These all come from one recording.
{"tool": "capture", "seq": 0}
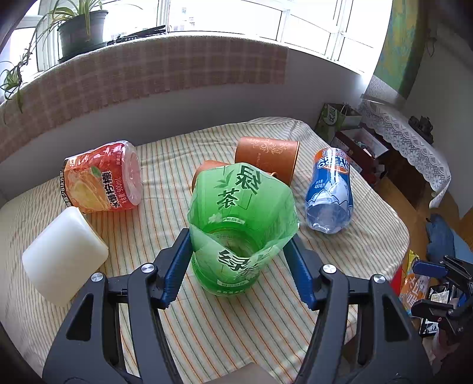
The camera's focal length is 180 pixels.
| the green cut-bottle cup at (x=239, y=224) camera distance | 13.5 cm. |
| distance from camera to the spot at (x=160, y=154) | 28.7 cm. |
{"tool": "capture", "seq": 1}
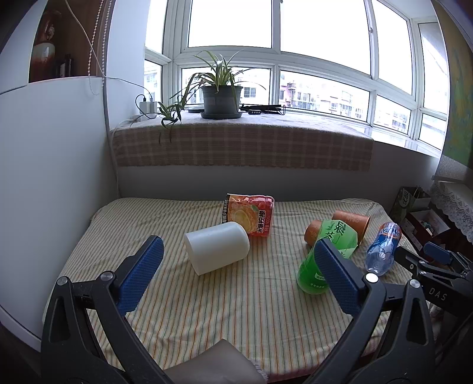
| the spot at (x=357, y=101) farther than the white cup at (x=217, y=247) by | 88.4 cm. |
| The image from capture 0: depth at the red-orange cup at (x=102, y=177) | 15.1 cm. |
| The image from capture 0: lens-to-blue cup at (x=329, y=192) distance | 19.0 cm. |
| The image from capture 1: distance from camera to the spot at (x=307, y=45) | 96.6 cm. |
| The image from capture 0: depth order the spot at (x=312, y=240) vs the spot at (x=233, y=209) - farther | The spot at (x=312, y=240). |
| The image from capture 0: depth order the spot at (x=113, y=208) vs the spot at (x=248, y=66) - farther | The spot at (x=248, y=66). |
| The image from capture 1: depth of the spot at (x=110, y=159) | 52.2 cm. |
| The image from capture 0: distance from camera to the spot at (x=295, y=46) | 116.6 cm. |
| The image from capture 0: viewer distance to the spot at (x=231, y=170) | 11.4 cm. |
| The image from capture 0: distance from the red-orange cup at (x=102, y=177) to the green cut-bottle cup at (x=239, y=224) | 14.7 cm. |
